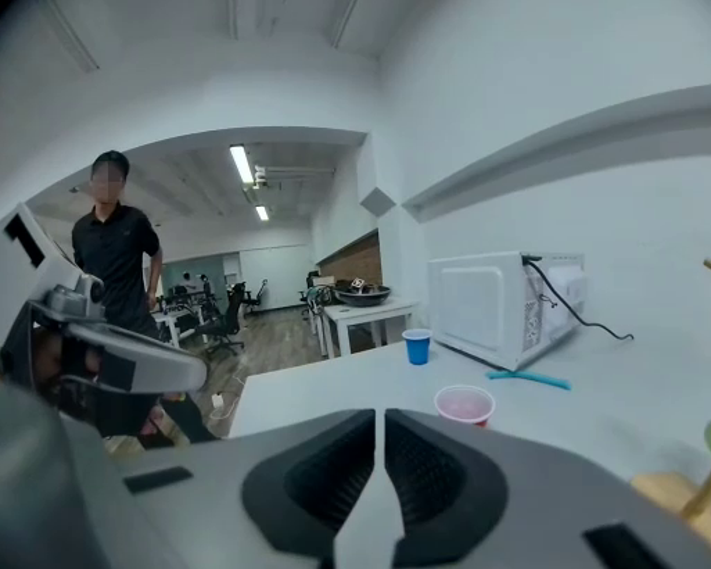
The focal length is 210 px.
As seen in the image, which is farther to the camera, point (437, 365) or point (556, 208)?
point (556, 208)

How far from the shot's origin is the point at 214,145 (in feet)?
4.573

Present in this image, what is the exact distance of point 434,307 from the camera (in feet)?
1.871

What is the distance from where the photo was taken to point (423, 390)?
0.363 metres

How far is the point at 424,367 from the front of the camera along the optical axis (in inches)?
18.00

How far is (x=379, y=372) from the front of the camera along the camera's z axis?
46.5cm

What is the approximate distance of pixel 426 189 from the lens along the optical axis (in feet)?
4.075

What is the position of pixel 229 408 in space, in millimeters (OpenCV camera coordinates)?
(-1099, 1019, 1487)

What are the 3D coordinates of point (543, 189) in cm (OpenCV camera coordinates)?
(78.2, -42.9, 65.2)

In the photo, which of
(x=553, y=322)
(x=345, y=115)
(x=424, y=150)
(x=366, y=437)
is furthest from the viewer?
(x=345, y=115)

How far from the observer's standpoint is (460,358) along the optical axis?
1.532 ft

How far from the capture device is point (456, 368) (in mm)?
424

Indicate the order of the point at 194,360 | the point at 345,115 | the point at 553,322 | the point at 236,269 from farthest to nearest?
the point at 236,269 > the point at 345,115 > the point at 553,322 > the point at 194,360

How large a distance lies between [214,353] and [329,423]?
3.728m

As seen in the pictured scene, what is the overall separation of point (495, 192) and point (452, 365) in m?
0.947

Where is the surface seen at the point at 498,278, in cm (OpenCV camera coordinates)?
(27.7, -1.7, 35.5)

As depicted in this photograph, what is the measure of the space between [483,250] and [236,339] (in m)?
3.964

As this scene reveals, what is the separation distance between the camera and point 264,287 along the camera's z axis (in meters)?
5.412

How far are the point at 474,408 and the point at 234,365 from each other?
2.913 metres

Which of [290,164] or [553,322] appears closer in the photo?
[553,322]

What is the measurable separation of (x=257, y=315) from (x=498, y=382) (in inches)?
233.53

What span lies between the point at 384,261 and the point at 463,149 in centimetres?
111.3

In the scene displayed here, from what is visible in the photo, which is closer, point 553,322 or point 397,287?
point 553,322
